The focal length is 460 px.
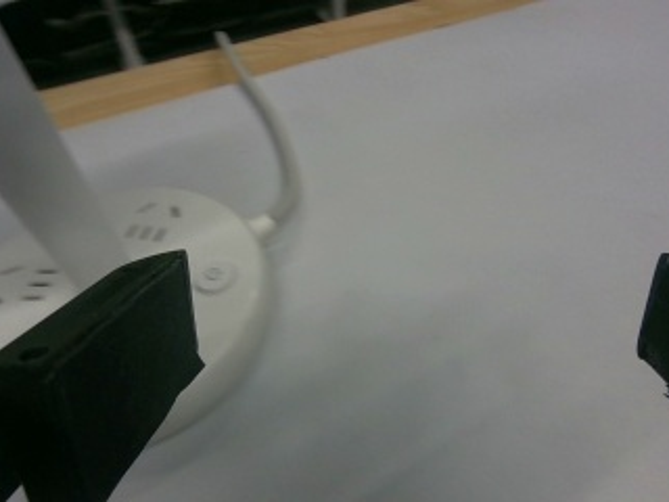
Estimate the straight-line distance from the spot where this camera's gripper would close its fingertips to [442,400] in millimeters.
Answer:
89

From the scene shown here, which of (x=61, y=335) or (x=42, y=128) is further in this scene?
(x=42, y=128)

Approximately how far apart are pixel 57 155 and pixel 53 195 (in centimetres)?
1.2

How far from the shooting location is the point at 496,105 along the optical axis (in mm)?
311

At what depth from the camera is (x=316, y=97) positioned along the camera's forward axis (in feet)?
1.060

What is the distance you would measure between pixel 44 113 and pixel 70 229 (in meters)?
0.037

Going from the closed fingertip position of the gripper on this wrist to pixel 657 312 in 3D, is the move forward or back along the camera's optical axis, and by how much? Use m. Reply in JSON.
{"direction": "back", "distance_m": 0.034}

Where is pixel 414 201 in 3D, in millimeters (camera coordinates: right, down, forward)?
(46, -28, 253)

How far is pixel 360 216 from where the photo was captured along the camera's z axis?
24.7 centimetres

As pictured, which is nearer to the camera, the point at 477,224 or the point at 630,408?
the point at 630,408

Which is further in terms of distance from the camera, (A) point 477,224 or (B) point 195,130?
(B) point 195,130

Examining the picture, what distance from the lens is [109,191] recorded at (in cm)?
26.6

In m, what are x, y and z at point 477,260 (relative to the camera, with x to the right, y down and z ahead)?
(0.073, 0.005, 0.225)

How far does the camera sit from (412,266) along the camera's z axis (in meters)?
0.224

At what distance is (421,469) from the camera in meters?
0.164

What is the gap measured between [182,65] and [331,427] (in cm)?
33.6

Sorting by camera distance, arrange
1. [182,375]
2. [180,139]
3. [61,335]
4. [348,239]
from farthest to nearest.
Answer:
[180,139] → [348,239] → [182,375] → [61,335]

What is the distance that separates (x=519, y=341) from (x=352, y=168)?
0.456ft

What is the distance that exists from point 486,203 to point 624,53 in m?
0.234

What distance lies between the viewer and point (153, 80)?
1.241 ft

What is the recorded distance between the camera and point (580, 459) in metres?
0.162

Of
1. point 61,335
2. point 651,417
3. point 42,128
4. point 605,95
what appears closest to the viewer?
point 61,335

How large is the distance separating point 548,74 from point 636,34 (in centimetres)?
12.2

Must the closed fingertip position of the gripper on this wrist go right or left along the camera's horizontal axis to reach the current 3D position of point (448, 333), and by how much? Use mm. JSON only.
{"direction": "right", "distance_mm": 31}

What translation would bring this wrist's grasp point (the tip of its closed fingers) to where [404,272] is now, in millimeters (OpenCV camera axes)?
(15, 3, 109)

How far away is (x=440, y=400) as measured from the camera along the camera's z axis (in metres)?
0.180

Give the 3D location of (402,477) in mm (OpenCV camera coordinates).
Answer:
(25, 82, 162)
